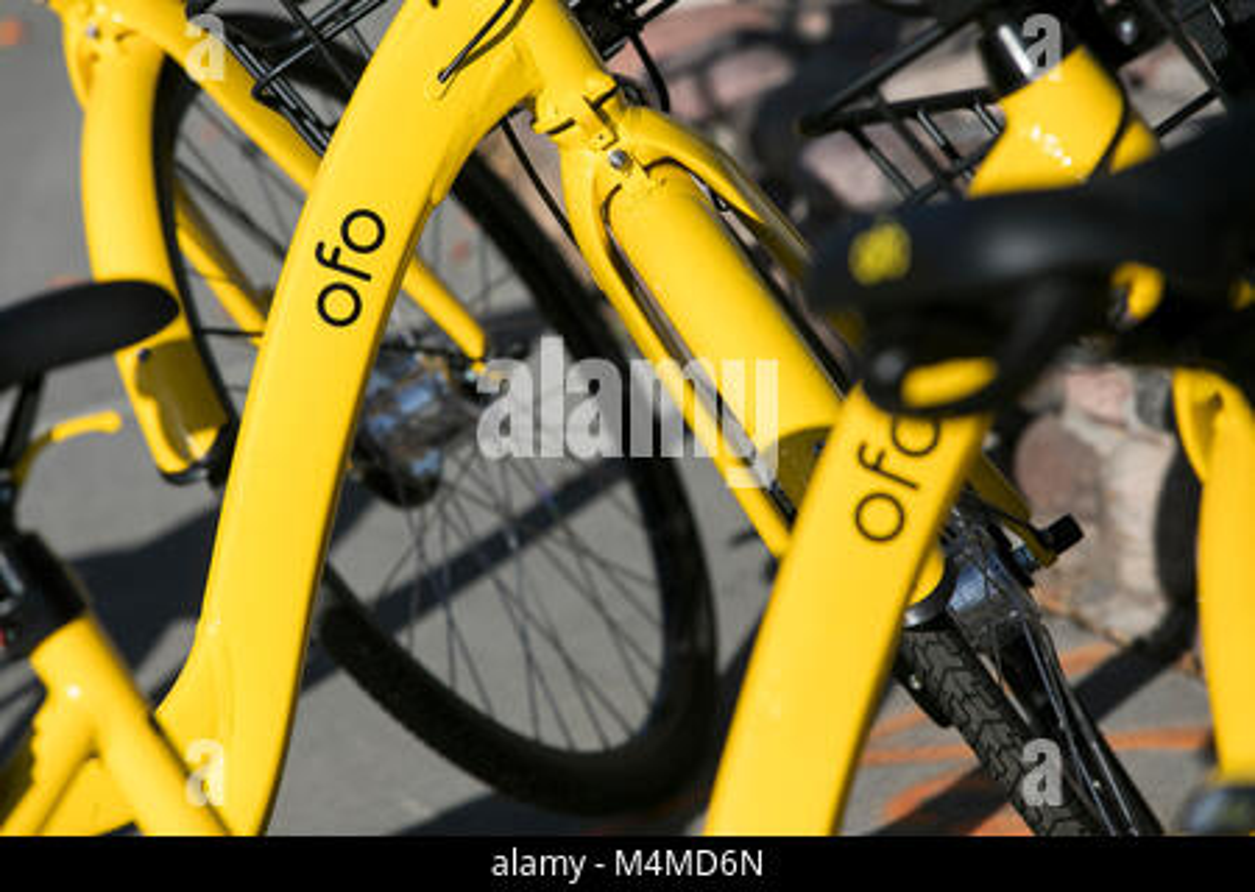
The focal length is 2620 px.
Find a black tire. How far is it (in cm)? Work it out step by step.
Pixel: (662, 536)
Edges: (244, 18), (645, 804)
Span in the image = sqrt((645 - 244)^2 + (804 - 18)^2) = 882 px
Physical span: about 61.1 cm
Depth = focal length * physical span / span in the image = 2620 * 61.1 / 882 = 181.5 cm
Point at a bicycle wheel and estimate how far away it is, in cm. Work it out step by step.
Pixel: (464, 531)
Edges: (230, 23), (653, 804)
Span in the image = sqrt((653 - 230)^2 + (804 - 23)^2) = 888 px
Physical span: about 67.0 cm
Depth = focal length * physical span / span in the image = 2620 * 67.0 / 888 = 197.7 cm
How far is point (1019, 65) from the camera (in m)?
1.26
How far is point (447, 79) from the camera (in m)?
1.39
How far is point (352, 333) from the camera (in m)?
1.38
